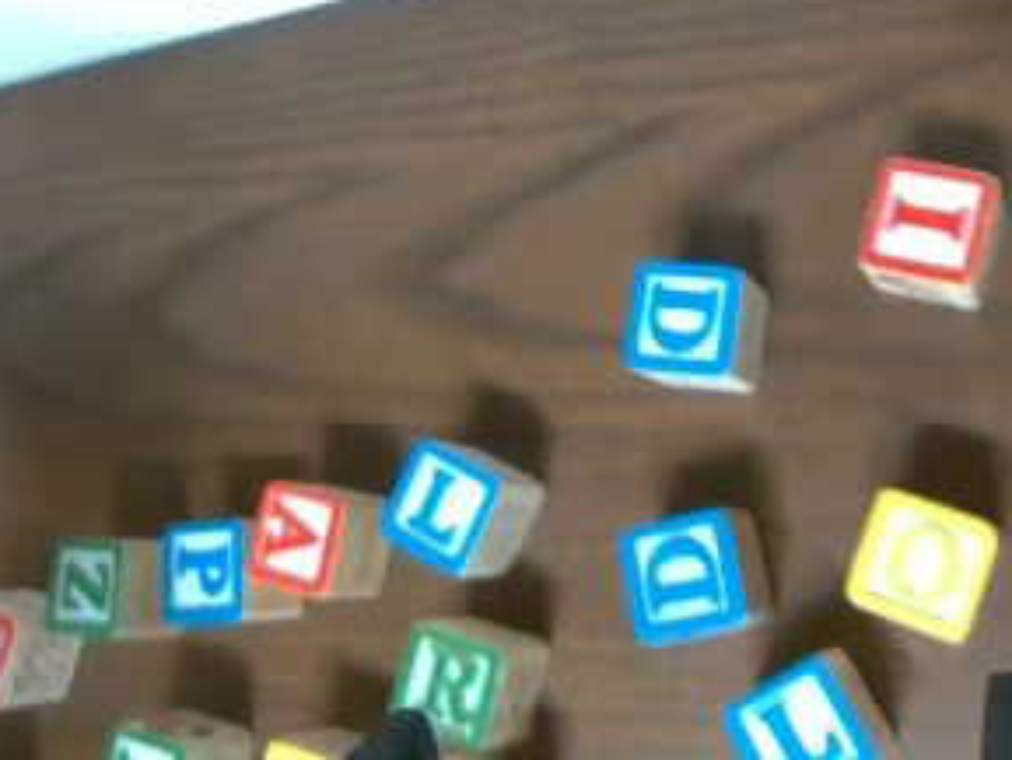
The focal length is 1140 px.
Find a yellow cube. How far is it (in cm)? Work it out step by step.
Location: (926, 551)
Opposite edges: (859, 543), (985, 587)
Size in pixels = sqrt((985 - 859)^2 + (587 - 543)^2) = 133 px
Real size ≈ 3.1 cm
Distance from the camera = focal length * real size / size in pixels = 1140 * 3.1 / 133 = 26.6 cm
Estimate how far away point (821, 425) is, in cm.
32.0
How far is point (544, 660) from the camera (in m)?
0.334
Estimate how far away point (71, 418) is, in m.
0.408
